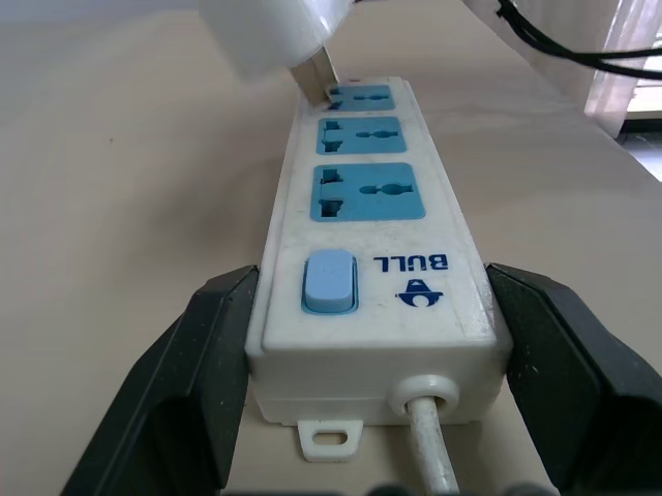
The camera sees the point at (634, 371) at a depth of 6.1 cm.
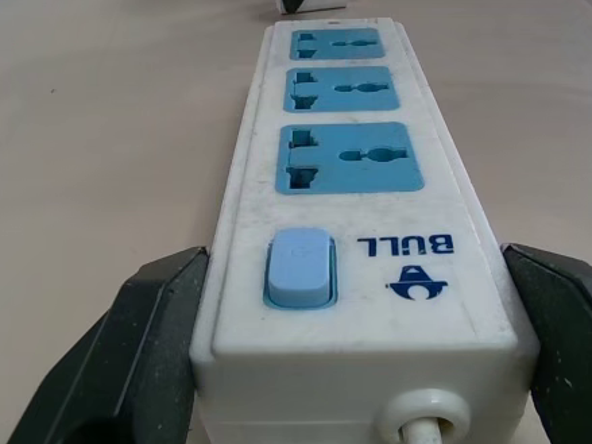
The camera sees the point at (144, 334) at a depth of 7.0 cm.
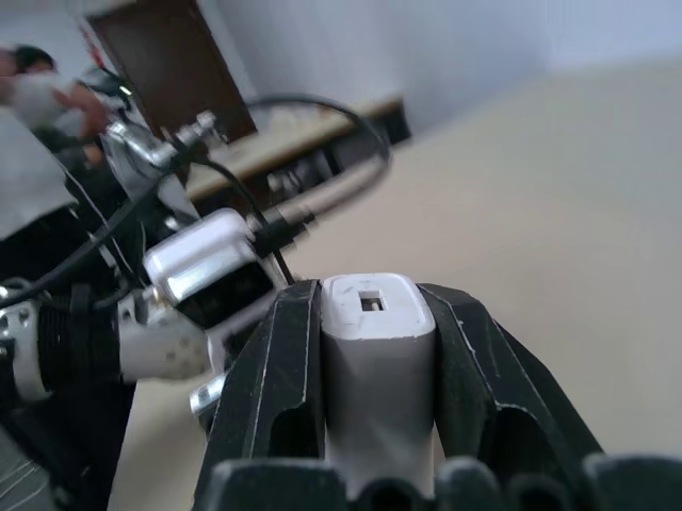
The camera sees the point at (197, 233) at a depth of 18.8 cm.
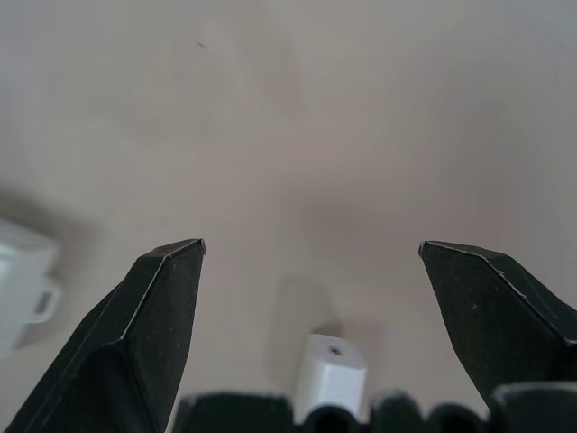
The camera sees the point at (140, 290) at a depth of 6.7 cm.
